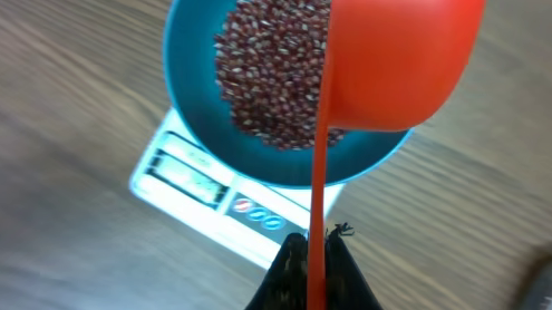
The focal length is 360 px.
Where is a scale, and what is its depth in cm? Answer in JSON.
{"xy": [242, 212], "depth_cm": 29.7}
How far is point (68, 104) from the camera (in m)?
0.307
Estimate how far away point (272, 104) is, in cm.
26.5
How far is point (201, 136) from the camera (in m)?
0.220
